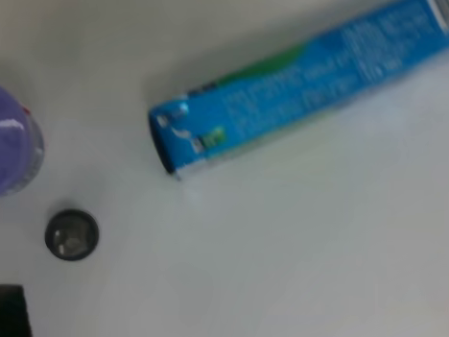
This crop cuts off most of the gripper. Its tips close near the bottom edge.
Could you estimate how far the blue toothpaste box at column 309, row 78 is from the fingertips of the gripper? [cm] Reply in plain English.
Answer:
About 26.4cm straight-line.
